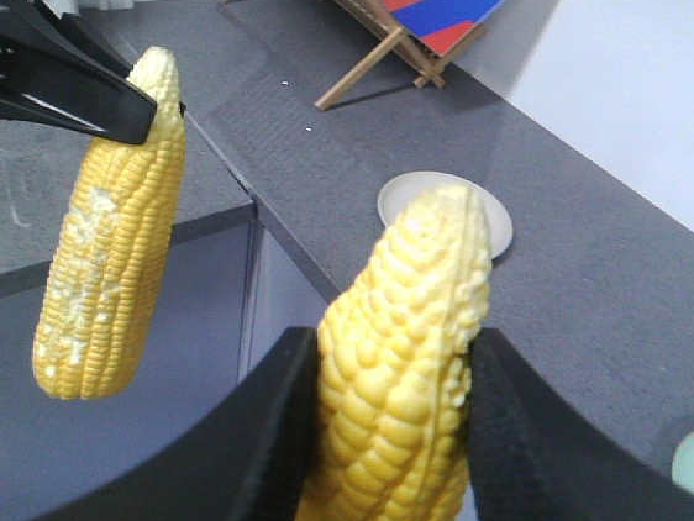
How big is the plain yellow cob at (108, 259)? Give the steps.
Real span: about 17.6 cm
Edges: (76, 397), (159, 49)
Span in the image = sqrt((159 - 76)^2 + (397 - 49)^2) = 358 px
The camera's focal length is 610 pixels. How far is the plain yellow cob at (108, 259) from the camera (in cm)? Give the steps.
Depth = focal length * real span / span in the image = 610 * 17.6 / 358 = 30.0 cm
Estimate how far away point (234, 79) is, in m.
1.081
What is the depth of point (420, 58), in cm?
113.1
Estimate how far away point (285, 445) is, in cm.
8.5
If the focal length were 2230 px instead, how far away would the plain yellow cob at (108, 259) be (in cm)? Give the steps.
Depth = focal length * real span / span in the image = 2230 * 17.6 / 358 = 109.6 cm
